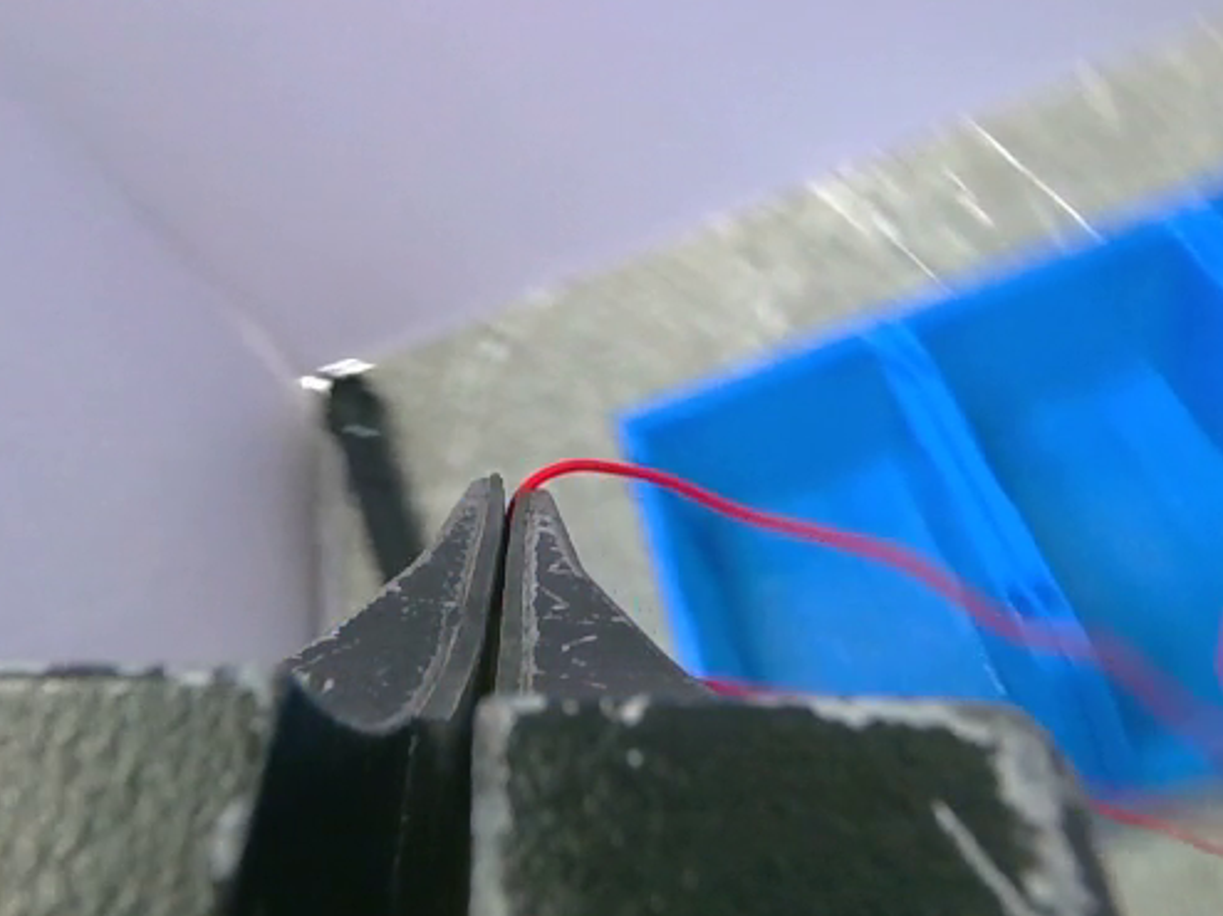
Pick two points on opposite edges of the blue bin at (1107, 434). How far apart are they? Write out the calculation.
Physical size ≈ 23.9 cm
Opposite edges: (974, 291), (1156, 788)
Size in pixels = √((1156 - 974)² + (788 - 291)²) = 529 px
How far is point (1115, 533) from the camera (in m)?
0.505
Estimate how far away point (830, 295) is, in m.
0.677
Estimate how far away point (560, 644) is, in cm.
8.4
